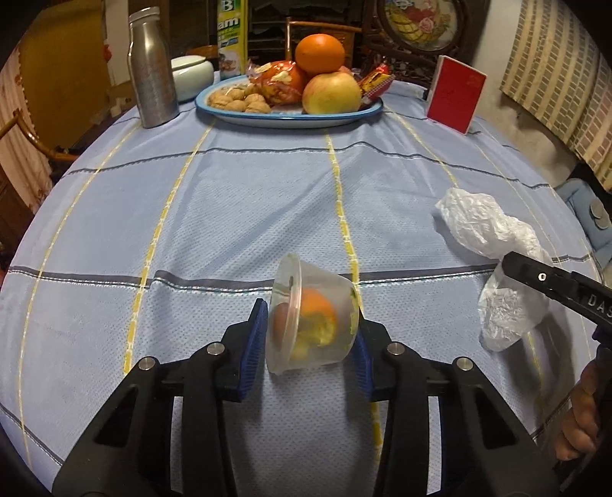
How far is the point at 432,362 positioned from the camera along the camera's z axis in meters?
0.072

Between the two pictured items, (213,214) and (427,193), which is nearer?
(213,214)

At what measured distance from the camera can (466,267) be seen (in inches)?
6.35

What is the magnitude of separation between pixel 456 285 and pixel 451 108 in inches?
15.19

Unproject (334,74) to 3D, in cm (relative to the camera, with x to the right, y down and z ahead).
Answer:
(3.8, -22.8, 25.4)

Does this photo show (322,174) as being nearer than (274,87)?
Yes

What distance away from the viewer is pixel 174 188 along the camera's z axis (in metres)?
0.193

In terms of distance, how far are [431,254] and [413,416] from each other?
144 millimetres

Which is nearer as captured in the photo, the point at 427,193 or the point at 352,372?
the point at 352,372

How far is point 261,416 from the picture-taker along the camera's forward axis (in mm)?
95

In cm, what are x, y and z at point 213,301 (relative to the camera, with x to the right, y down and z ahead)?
(-5.7, 3.4, 13.2)

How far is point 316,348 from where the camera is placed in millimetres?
89

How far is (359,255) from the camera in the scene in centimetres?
16.0

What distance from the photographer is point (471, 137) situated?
0.355 meters

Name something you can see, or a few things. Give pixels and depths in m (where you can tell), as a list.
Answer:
- clear plastic cup (306, 325)
- fruit plate (287, 118): 0.242 m
- bag (493, 244): 0.133 m
- blue striped tablecloth (229, 206): 0.181 m
- red box (454, 95): 0.313 m
- metal bottle (151, 69)

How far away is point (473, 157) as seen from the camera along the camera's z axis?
0.970ft

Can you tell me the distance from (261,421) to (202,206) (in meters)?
0.163

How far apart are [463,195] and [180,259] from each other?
0.222m
